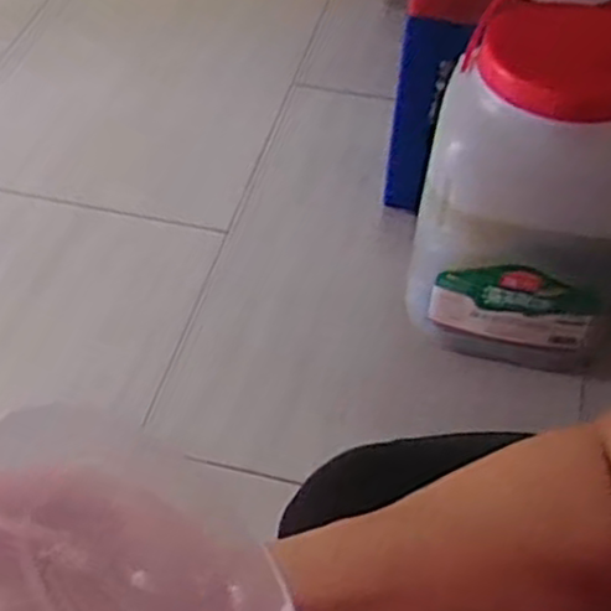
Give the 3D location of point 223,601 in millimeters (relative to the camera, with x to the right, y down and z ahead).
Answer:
(-30, 109, 336)

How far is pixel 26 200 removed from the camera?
3.482ft

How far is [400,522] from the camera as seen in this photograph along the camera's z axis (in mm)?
377

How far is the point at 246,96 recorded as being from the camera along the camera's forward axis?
1.332 meters

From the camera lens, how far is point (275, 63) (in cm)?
130.1

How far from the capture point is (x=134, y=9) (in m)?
1.312

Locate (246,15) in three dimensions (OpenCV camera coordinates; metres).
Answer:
(-0.081, -0.391, 1.276)

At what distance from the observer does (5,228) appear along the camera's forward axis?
3.412ft

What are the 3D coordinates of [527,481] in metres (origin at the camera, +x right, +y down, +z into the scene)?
(0.093, 0.074, 0.391)

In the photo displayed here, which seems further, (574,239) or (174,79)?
(174,79)

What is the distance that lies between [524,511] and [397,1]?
122.5 centimetres

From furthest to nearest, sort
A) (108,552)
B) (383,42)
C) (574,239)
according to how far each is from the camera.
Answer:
1. (383,42)
2. (574,239)
3. (108,552)

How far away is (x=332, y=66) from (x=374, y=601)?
0.980m

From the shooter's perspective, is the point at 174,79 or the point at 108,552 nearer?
the point at 108,552

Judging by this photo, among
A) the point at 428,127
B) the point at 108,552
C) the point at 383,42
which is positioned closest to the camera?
the point at 108,552

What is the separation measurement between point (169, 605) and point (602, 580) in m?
0.184

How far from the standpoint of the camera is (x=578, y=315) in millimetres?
891

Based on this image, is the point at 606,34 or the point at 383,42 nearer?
the point at 606,34

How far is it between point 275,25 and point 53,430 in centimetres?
65.3

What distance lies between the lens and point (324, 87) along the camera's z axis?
1271mm

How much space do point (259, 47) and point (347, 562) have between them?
104.0 cm

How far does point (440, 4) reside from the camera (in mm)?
1018

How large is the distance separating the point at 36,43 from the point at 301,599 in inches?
44.28
